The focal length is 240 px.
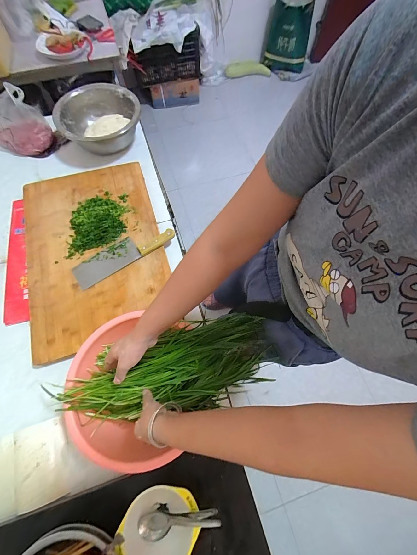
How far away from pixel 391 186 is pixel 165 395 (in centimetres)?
48.4

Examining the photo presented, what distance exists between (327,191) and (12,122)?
108.7 centimetres

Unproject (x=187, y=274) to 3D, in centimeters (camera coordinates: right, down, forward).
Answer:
(-3.2, -0.5, 37.3)

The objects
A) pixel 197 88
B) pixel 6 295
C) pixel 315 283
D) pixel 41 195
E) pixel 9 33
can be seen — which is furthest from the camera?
pixel 197 88

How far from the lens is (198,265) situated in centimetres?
36.2

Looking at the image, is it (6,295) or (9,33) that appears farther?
(9,33)

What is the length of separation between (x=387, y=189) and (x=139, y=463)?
0.564m

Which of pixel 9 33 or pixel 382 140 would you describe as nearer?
pixel 382 140

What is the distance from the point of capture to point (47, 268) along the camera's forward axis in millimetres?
680

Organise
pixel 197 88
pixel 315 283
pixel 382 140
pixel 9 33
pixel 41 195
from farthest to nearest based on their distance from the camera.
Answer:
pixel 197 88 → pixel 9 33 → pixel 41 195 → pixel 315 283 → pixel 382 140

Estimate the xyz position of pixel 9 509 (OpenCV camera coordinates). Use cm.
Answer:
(-39.4, 46.0, 49.6)

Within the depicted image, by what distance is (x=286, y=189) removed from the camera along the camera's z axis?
25.9 cm

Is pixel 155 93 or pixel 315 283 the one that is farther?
pixel 155 93

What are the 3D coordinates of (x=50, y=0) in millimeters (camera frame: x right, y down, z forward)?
(-777, -1366, 1190)

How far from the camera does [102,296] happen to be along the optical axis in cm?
64.5

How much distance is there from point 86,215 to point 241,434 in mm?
690

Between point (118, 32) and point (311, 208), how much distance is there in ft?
7.162

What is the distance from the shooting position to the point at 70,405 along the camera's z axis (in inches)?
19.14

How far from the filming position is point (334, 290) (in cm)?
25.7

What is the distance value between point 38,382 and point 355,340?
67.7 cm

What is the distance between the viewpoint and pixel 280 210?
294mm

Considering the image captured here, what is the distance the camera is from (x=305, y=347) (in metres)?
0.470

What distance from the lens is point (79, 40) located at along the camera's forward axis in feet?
3.404
